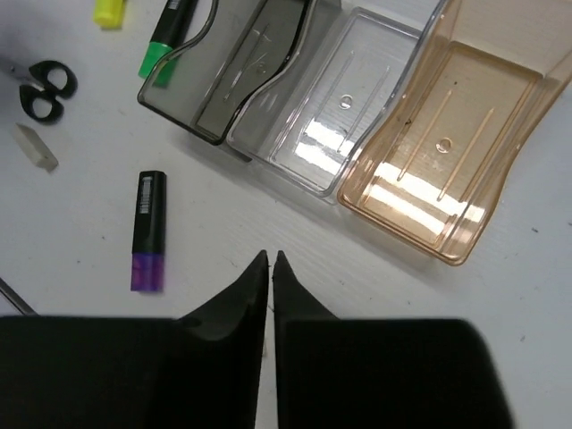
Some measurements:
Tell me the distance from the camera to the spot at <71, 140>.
35 centimeters

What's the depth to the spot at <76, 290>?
33 centimeters

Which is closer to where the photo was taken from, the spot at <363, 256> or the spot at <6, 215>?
The spot at <363, 256>

